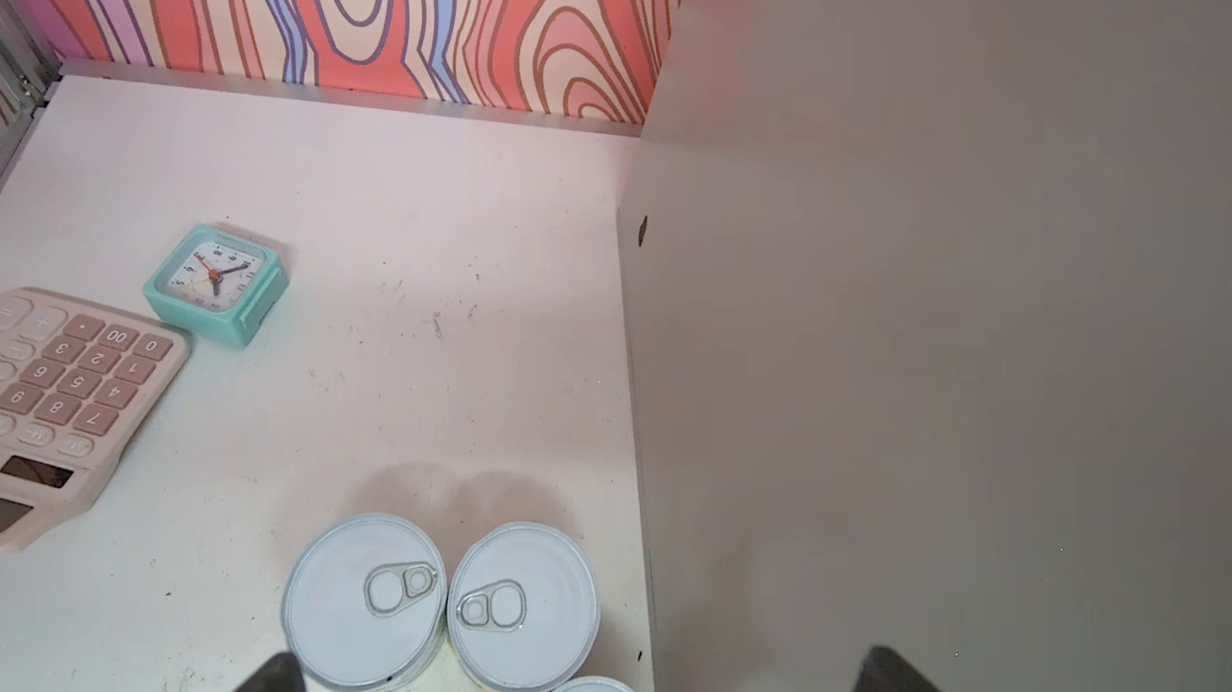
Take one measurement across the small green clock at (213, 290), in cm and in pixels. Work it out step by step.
Physical size ≈ 6.7 cm
Edges: (197, 333), (235, 236)
Size in the image = √((235 − 197)² + (333 − 236)²) = 104 px
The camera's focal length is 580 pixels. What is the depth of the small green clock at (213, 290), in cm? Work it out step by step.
Depth = focal length × physical size / size in the image = 580 × 6.7 / 104 = 37.4 cm
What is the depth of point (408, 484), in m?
0.363
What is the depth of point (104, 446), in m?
0.323
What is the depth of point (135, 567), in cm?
31.8
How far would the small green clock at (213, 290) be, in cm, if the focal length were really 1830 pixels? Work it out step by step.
Depth = focal length × physical size / size in the image = 1830 × 6.7 / 104 = 117.9 cm
